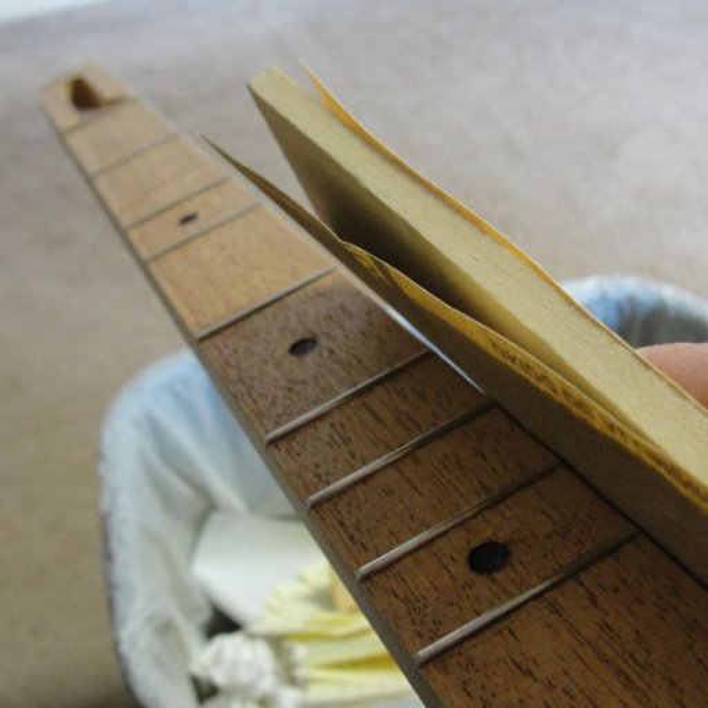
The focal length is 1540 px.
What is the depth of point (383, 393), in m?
0.261
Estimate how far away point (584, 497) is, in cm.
22.8
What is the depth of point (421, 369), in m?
0.264
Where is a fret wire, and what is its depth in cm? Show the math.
Pixel: (522, 598)
Endpoints: (416, 661), (638, 531)
Apparent size = sqrt((638 - 416)**2 + (661 - 531)**2) = 257 px
Physical size ~ 3.6 cm
Depth = focal length * physical size / apparent size = 1540 * 3.6 / 257 = 21.6 cm
